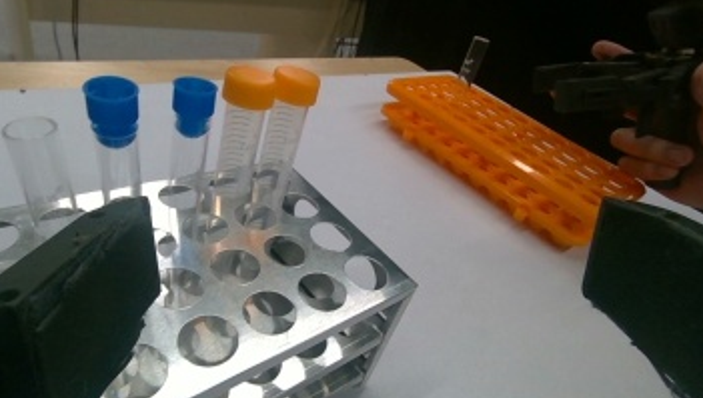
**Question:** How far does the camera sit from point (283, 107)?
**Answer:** 0.185 m

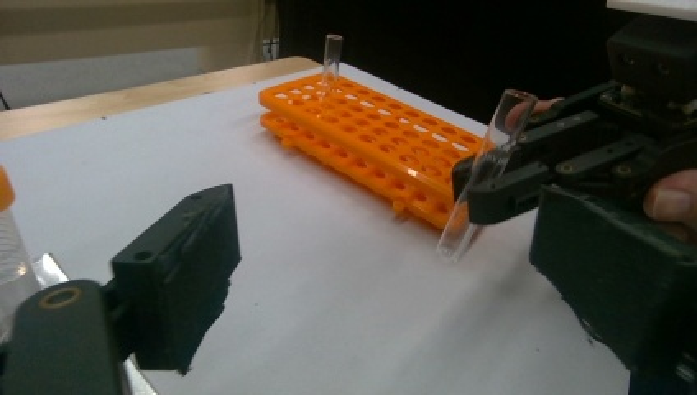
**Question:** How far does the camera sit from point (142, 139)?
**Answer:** 0.353 m

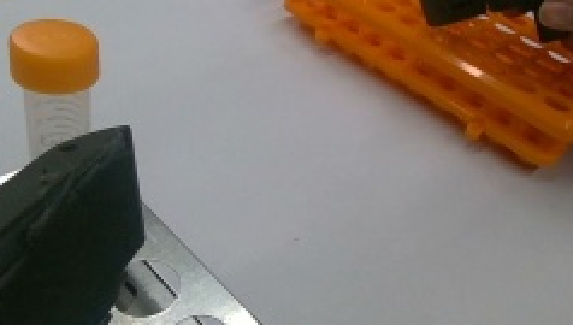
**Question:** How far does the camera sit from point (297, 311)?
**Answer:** 0.236 m

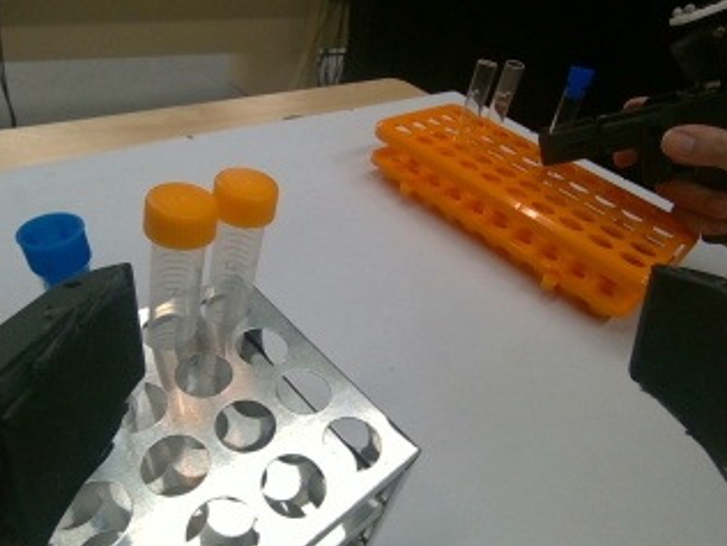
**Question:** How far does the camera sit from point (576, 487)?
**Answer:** 0.251 m

